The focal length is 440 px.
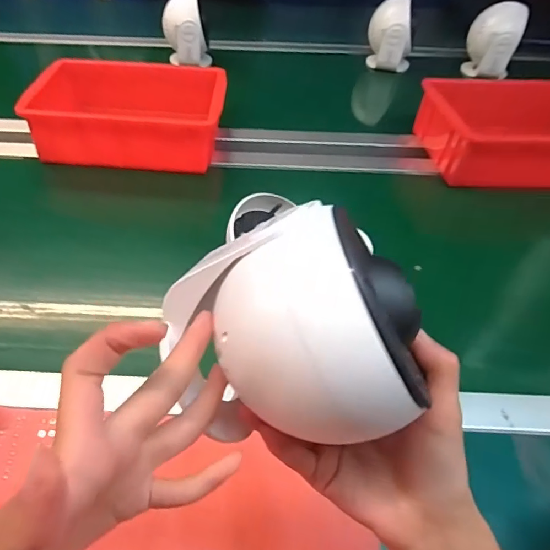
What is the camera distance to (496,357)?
1155mm

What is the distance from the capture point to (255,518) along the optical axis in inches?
12.72

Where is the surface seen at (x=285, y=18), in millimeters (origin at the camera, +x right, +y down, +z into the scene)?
(24, -1317, 2398)

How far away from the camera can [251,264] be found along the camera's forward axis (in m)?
0.20

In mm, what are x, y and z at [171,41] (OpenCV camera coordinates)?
(-226, -484, 925)

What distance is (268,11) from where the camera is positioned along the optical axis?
2376mm

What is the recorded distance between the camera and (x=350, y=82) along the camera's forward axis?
3.625ft

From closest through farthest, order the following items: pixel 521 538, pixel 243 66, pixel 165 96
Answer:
pixel 521 538 → pixel 165 96 → pixel 243 66

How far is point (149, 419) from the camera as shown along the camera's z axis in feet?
0.59

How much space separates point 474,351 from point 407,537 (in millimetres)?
1006

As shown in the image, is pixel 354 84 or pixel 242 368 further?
pixel 354 84

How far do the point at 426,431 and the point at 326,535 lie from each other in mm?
146

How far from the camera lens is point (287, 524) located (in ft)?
1.06

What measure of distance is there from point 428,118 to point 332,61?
0.40 metres

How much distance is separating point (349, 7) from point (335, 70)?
5.264 feet

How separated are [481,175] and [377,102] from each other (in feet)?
1.50

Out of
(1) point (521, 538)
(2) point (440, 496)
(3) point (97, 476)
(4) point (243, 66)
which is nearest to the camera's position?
(3) point (97, 476)

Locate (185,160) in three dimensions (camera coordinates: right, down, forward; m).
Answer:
(-0.140, -0.169, 0.655)

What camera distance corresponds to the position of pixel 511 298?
42.09 inches

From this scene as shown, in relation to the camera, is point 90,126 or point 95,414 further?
point 90,126

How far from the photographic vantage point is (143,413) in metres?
0.18

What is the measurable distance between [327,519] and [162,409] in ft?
0.68

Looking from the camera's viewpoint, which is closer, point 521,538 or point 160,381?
point 160,381
